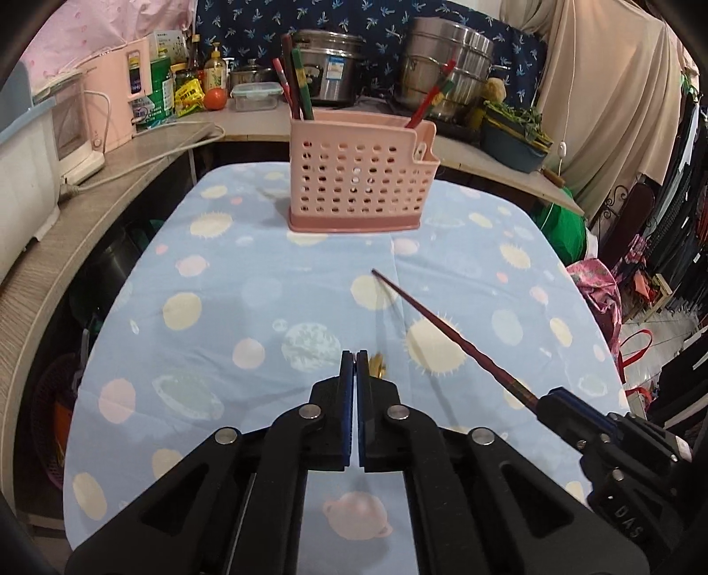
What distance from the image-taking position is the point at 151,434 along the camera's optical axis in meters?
0.15

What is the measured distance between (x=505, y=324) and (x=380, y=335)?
0.510 ft

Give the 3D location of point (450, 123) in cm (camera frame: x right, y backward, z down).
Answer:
(28.6, -67.5, -49.2)

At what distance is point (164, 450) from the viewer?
0.489ft

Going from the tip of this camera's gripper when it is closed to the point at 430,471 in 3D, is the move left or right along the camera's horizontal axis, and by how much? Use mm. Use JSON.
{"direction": "right", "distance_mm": 18}

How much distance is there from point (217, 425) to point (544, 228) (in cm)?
108.3

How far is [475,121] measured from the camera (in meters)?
0.74

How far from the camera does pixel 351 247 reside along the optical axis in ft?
1.09

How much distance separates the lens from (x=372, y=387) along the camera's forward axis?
0.09 m

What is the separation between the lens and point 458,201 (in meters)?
0.47

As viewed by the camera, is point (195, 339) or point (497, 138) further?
point (497, 138)

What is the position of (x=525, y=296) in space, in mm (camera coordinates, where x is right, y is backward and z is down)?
(235, -322, 13)

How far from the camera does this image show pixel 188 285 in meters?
0.26

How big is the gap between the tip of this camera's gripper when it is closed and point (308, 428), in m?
0.06

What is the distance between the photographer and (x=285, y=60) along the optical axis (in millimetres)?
173

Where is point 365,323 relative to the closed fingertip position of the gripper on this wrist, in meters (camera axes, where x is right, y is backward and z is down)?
(0.010, -0.133, 0.001)

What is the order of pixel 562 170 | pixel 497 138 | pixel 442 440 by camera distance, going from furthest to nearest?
pixel 562 170, pixel 497 138, pixel 442 440

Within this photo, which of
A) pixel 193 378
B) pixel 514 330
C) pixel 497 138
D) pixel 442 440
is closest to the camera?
pixel 442 440

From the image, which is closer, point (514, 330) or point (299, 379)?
point (299, 379)

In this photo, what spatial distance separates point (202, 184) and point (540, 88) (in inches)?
49.83

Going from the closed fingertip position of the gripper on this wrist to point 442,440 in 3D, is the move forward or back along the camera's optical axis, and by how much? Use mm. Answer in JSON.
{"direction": "back", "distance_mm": 67}

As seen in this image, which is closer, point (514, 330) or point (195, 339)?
point (195, 339)

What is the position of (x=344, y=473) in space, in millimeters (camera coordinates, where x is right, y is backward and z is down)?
(-8, -170, 141)

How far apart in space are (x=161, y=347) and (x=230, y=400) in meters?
0.09

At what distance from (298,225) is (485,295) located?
0.25m

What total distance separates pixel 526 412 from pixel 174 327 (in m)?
0.36

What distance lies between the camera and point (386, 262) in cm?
32.4
